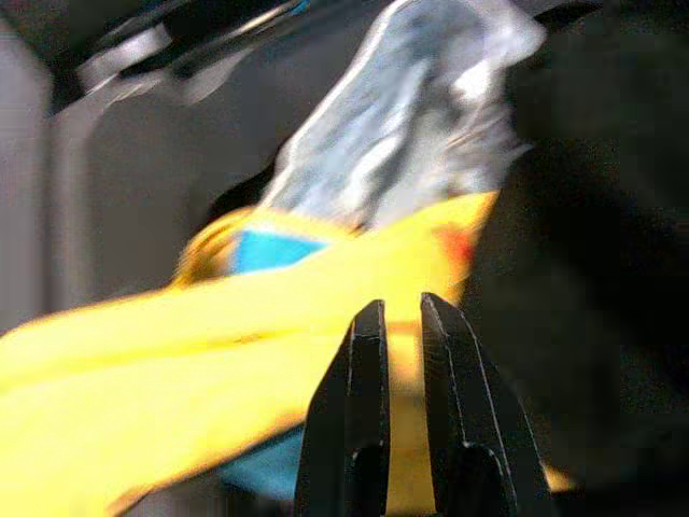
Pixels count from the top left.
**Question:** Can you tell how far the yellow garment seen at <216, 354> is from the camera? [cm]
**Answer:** It's about 11.3 cm away.

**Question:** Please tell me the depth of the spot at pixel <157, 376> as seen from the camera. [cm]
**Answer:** Approximately 11.2 cm.

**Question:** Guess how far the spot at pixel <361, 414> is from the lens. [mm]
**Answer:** Its depth is about 72 mm.

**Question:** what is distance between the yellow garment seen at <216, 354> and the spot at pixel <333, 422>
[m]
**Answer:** Estimated: 0.052 m.

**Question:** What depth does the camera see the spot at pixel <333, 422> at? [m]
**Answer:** I'd estimate 0.072 m.

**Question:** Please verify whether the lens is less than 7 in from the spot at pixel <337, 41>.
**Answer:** No

